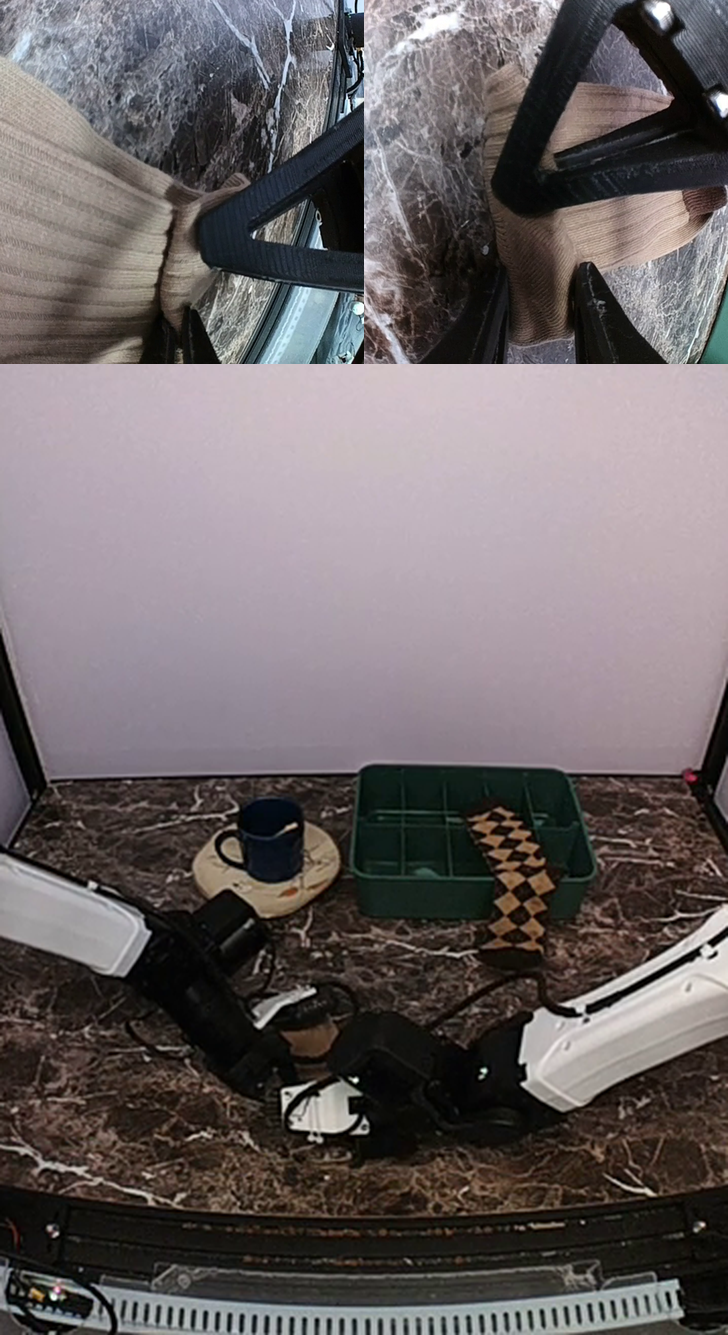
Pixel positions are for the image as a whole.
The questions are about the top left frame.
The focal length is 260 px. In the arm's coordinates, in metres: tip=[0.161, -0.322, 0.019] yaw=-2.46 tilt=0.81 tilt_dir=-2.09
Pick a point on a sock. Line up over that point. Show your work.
Sock: at (42, 228)
Spot straight below the gripper: (166, 313)
Error right in the picture ~ -0.043 m
Error up in the picture ~ 0.047 m
Picture right, in the arm's axes = (cos(yaw), sin(yaw)) = (cos(-2.46), sin(-2.46)) = (-0.777, -0.630)
Picture up, in the arm's axes = (-sin(yaw), cos(yaw)) = (0.630, -0.777)
Move = error right * picture right + error up * picture up = -0.043 * (-0.777, -0.630) + 0.047 * (0.630, -0.777) = (0.063, -0.009) m
Goal = tip + move = (0.161, -0.322) + (0.063, -0.009) = (0.224, -0.331) m
Length of the move = sqrt(0.063**2 + (-0.009)**2) = 0.064 m
Already lined up (within 0.02 m)? 0.064 >= 0.02, so no
